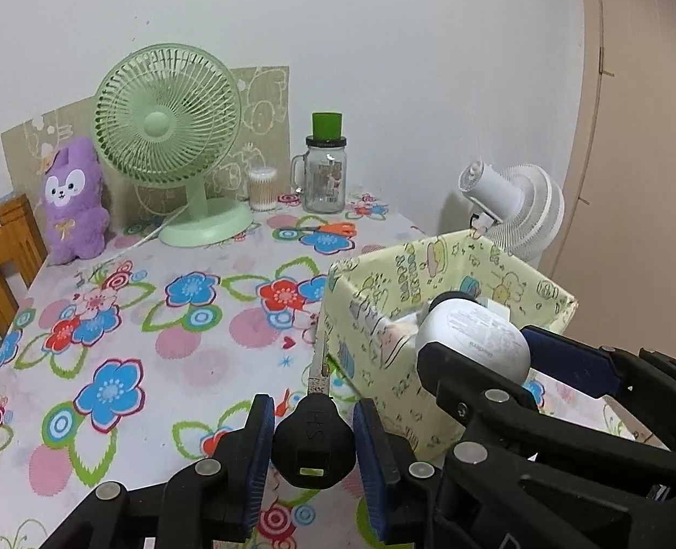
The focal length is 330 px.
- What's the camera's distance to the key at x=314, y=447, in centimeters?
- It's 10.2 cm away.
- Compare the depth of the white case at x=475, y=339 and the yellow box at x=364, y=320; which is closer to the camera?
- That would be the white case.
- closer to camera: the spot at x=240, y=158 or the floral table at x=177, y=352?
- It looks like the floral table at x=177, y=352 is nearer.
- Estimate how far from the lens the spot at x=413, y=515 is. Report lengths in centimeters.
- The camera is 6.1 cm from the spot at x=413, y=515.
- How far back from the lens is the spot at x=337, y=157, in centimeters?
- 56.8 cm or so.
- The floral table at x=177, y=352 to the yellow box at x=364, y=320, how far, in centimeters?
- The distance is about 20.4 cm.
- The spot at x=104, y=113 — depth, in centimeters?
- Looks like 33.0 cm.
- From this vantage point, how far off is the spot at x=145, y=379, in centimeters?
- It's roughly 27.7 cm from the lens.
